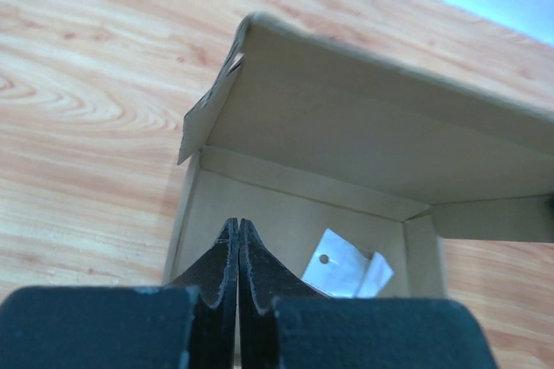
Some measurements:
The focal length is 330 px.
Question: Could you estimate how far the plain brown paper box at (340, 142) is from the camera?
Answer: 18.9 cm.

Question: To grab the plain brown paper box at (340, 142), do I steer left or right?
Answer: right

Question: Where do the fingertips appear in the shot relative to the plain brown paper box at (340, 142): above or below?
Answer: Below.

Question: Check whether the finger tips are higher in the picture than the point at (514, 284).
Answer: Yes.

